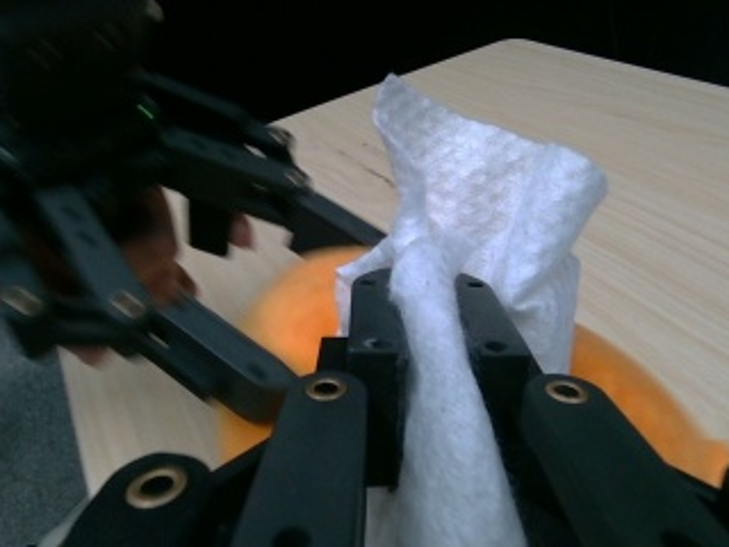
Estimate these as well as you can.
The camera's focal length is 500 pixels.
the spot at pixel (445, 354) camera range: 0.08 metres
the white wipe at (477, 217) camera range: 0.13 metres
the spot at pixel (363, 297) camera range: 0.09 metres
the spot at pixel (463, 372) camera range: 0.08 metres
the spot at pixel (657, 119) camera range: 0.43 metres
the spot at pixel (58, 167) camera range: 0.14 metres
